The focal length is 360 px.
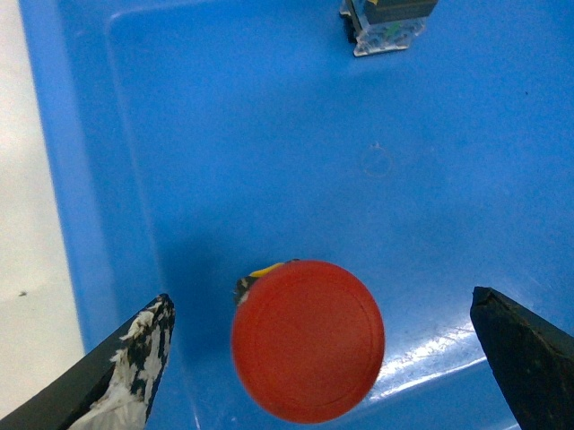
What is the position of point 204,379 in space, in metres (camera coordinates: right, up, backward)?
(-0.036, -0.063, -0.146)

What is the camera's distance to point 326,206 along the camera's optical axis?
0.558ft

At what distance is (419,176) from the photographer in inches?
7.13

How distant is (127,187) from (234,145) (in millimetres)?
50

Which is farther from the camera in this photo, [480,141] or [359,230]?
[480,141]

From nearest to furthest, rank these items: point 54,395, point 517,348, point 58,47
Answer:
1. point 54,395
2. point 517,348
3. point 58,47

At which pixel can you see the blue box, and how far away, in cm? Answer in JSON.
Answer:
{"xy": [134, 134], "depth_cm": 16.3}

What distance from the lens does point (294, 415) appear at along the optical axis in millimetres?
83

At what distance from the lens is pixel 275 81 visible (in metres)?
0.179

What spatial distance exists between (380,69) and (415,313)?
0.126 metres

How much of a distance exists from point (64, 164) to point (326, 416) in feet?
0.399

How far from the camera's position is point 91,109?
0.145 meters

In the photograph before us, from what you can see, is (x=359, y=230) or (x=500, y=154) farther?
(x=500, y=154)

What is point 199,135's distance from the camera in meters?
0.167

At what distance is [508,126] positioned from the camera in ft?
0.645

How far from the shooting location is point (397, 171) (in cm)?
18.0

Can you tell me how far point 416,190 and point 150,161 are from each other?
127 mm

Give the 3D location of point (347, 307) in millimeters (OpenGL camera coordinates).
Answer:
(13, -21, -90)
